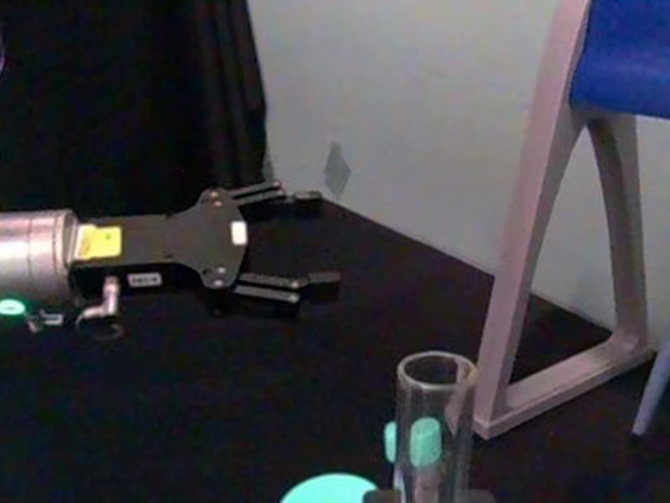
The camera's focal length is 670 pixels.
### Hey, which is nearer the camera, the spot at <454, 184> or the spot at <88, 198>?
The spot at <454, 184>

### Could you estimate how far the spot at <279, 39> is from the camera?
89.7 centimetres

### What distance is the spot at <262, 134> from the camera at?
101.3 centimetres

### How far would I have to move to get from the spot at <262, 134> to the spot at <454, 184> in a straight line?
43.1 centimetres

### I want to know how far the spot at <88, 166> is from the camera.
95.2 centimetres

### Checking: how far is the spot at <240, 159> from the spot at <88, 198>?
21.6 centimetres

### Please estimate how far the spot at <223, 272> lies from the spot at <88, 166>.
65.0 centimetres

